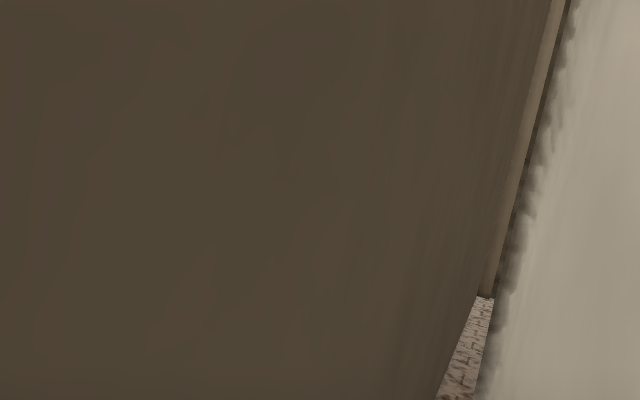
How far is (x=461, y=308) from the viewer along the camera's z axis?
7.334 ft

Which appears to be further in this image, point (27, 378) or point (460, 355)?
point (460, 355)

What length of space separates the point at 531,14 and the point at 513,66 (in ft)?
1.28

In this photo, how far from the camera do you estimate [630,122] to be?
0.16 meters

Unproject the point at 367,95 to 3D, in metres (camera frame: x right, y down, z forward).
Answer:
(0.033, -0.074, 0.344)

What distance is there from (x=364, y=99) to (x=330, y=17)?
0.09 metres

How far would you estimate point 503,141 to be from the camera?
217.5 cm

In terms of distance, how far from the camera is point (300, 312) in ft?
1.06

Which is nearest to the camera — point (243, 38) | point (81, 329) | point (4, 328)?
point (4, 328)

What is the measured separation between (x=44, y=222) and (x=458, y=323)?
236.8 cm

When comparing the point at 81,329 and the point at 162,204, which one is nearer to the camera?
the point at 81,329

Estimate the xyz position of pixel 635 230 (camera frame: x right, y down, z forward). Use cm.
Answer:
(7.8, 0.8, 12.1)

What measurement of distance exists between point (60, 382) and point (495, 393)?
49.7 centimetres

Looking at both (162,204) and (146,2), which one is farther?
(162,204)

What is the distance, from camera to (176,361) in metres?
0.20

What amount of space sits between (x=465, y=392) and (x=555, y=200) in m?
1.96

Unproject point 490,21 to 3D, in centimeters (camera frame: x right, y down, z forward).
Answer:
(29.5, -30.9, 84.4)

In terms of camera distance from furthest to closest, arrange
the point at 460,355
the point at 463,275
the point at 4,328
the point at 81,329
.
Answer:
the point at 460,355 > the point at 463,275 > the point at 81,329 > the point at 4,328

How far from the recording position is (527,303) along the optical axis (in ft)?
1.33

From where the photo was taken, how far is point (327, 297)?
0.37 m

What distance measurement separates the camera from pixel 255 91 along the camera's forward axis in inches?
8.23

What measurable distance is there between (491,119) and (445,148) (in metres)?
0.69

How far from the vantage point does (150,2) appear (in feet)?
0.47
